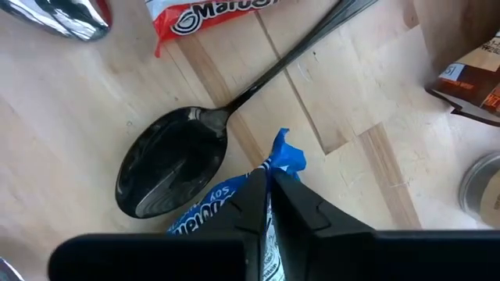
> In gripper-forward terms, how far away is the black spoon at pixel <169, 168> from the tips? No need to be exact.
~31 mm
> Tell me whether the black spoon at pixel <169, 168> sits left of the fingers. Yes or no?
Yes
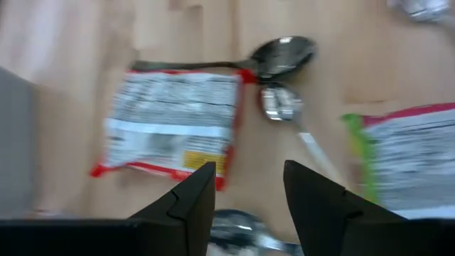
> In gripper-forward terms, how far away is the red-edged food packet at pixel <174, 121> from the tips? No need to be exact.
~92 mm
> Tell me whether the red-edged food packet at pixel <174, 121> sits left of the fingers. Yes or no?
Yes
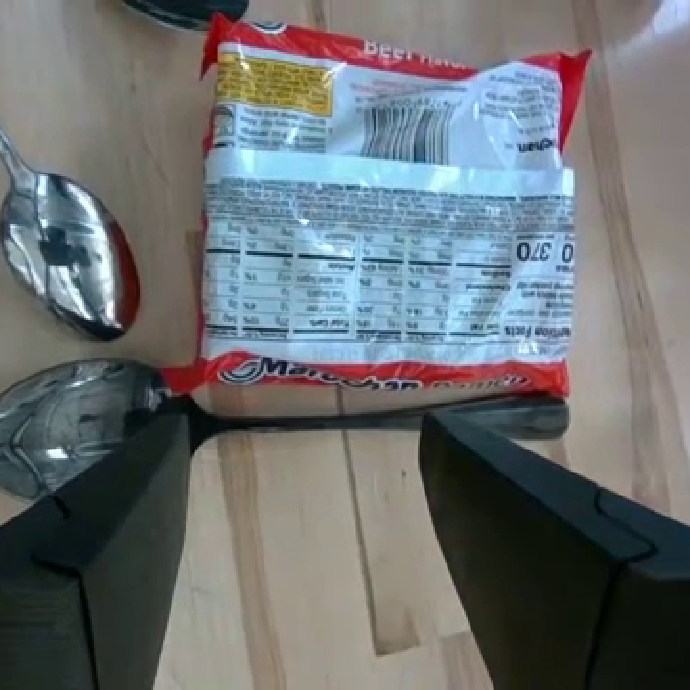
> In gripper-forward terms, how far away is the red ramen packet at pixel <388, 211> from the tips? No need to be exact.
~94 mm
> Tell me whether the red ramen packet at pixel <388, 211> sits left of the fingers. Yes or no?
No
